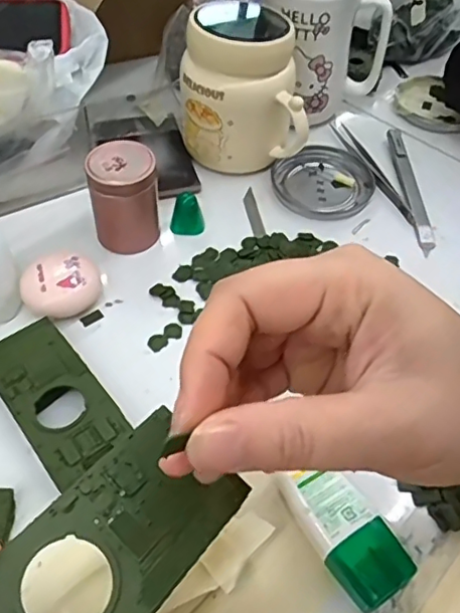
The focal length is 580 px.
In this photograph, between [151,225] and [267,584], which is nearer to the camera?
[267,584]

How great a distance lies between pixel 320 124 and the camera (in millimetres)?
502

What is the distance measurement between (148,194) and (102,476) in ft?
0.76

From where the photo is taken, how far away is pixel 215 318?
16.7cm

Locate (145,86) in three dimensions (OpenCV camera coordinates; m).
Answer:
(-0.080, -0.207, 0.541)

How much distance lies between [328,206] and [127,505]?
308 millimetres

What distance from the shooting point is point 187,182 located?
44.5cm

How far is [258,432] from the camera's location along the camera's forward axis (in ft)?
0.52

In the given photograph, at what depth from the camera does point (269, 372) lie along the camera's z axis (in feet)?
0.70

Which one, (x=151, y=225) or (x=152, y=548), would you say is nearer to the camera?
(x=152, y=548)

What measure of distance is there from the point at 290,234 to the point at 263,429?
281mm

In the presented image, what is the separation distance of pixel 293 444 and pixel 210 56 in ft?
1.04

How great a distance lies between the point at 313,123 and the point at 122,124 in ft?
0.54

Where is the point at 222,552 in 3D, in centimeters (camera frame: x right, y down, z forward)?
(-0.3, 10.7, 26.0)

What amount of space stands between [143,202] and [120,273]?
0.05m

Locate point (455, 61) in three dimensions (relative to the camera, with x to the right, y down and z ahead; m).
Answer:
(0.194, -0.211, 0.492)

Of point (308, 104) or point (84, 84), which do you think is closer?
point (84, 84)

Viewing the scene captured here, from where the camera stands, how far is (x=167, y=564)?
187mm

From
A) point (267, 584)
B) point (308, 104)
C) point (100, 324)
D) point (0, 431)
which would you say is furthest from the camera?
point (308, 104)

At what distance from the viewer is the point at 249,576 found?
0.29 m

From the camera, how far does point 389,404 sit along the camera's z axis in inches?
6.46

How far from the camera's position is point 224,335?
0.548 feet

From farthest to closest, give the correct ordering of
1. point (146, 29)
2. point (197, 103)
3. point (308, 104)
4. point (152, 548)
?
point (146, 29) → point (308, 104) → point (197, 103) → point (152, 548)
